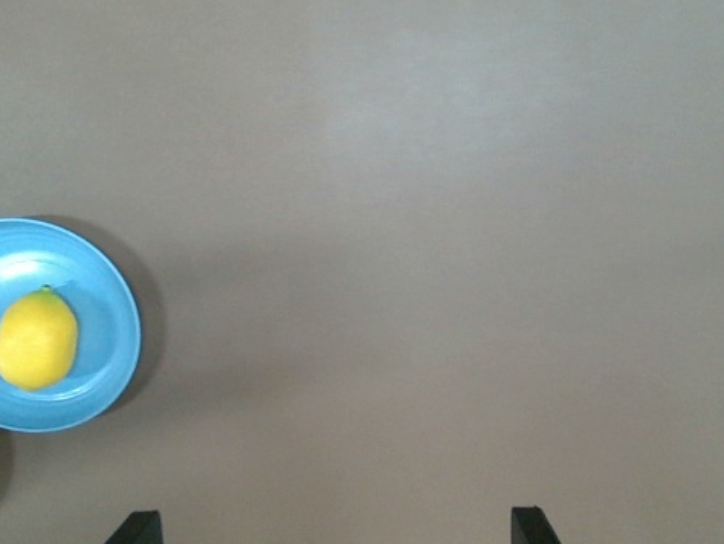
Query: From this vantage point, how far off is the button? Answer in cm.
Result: not in this picture
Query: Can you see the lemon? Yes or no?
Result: yes
